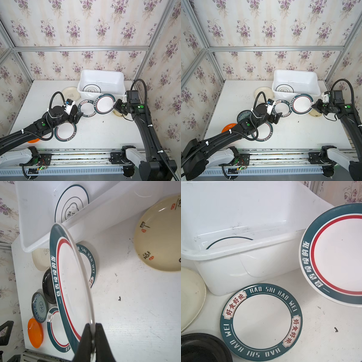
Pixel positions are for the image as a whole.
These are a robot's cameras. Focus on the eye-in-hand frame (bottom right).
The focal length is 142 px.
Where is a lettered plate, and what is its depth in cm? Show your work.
Pixel: (260, 321)
Edge pixels: (222, 336), (299, 308)
Size in the image = √((299 − 222)² + (336 − 308)²) = 82 px
Physical size ≈ 17.8 cm
Depth = focal length × physical size / size in the image = 142 × 17.8 / 82 = 30.8 cm
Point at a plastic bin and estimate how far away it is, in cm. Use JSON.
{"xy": [245, 202], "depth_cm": 49.4}
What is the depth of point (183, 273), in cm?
35.4
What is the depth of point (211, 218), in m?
0.461
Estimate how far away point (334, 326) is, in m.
0.355
